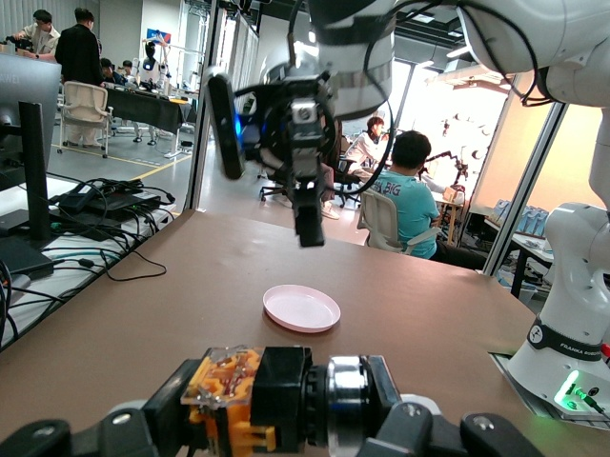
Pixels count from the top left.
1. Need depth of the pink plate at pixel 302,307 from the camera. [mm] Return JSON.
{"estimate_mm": 903}
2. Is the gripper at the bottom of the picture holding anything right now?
No, it doesn't appear to be holding anything.
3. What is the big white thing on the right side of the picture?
A robot arm
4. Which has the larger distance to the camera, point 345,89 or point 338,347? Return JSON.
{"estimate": "point 338,347"}
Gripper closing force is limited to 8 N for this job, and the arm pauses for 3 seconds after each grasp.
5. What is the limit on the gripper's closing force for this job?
The gripper's closing force is limited to 8 N.
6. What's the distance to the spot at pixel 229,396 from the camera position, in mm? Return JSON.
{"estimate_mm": 118}
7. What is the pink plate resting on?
A brown tabletop
